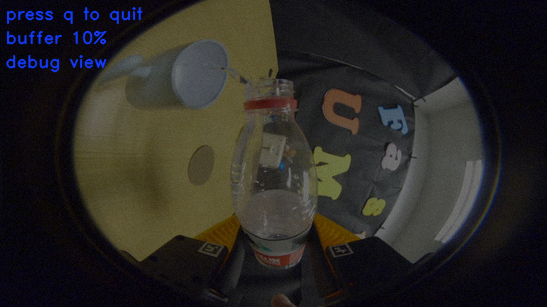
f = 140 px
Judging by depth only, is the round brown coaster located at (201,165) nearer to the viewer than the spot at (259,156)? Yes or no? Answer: no
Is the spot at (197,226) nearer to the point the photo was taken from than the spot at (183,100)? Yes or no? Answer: no
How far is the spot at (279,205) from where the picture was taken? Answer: 8.1 cm
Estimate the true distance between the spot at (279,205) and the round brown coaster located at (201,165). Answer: 33.2 cm
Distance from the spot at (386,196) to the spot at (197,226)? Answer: 135.2 cm
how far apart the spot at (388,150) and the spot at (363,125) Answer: 33.8 cm
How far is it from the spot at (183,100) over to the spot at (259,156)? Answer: 10.6 cm
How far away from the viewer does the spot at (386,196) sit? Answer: 91.8 cm
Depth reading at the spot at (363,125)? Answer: 83.7 cm
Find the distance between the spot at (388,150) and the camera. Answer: 87.1 cm
